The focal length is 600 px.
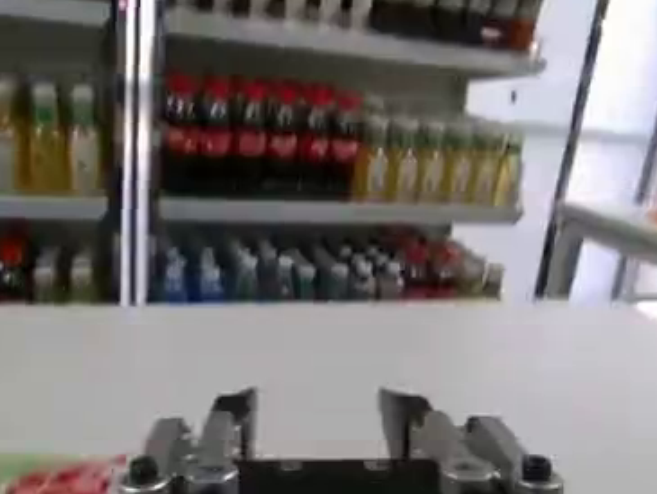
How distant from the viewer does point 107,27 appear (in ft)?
3.61

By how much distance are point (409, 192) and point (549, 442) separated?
3.442ft

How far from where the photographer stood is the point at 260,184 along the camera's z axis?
1.28 m

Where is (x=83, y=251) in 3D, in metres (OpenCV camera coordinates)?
(-0.537, 0.010, 1.263)

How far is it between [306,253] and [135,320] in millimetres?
1024

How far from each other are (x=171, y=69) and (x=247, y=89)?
0.837ft

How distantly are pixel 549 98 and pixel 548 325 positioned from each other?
1.83m

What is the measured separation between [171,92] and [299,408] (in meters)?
0.93

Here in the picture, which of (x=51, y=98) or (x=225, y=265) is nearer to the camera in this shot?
(x=51, y=98)

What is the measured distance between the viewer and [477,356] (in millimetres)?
500

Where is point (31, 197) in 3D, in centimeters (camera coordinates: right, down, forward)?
(-55.6, -9.3, 107.2)

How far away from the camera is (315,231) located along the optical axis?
1.58m

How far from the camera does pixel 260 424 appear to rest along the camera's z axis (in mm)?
357

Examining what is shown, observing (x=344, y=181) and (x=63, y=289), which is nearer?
(x=63, y=289)

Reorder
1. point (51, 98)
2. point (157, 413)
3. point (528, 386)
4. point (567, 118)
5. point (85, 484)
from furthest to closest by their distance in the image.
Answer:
point (567, 118) → point (51, 98) → point (528, 386) → point (157, 413) → point (85, 484)

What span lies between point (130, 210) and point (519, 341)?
30.18 inches

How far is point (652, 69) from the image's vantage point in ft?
7.64

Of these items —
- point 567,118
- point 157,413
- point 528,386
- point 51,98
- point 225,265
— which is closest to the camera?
point 157,413

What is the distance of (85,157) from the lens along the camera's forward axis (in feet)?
3.63

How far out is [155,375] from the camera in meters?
0.40

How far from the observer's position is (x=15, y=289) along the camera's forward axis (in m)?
1.10

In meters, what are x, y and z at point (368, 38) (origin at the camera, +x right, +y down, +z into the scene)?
(0.080, -0.441, 1.279)

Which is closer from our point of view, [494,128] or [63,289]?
[63,289]
